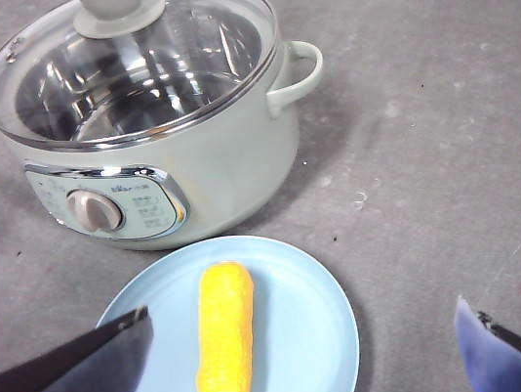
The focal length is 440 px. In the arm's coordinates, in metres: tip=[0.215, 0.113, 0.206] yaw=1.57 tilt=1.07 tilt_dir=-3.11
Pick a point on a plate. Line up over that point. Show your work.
Plate: pixel (309, 333)
Where the gripper would land: below the picture
Offset right in the picture ≈ -0.009 m
Offset up in the picture ≈ 0.092 m
Picture right, in the arm's axes = (cos(yaw), sin(yaw)) = (cos(1.57), sin(1.57)) = (0.001, 1.000)
Picture up, in the arm's axes = (-sin(yaw), cos(yaw)) = (-1.000, 0.001)
Move = offset right × picture right + offset up × picture up = -0.009 × (0.001, 1.000) + 0.092 × (-1.000, 0.001) = (-0.092, -0.009) m
Target = tip + move = (0.215, 0.113) + (-0.092, -0.009) = (0.123, 0.104) m
Distance to move = √((-0.092)² + (-0.009)²) = 0.092 m
Lined up to begin with (within 0.02 m)? 0.092 ≥ 0.02, so no
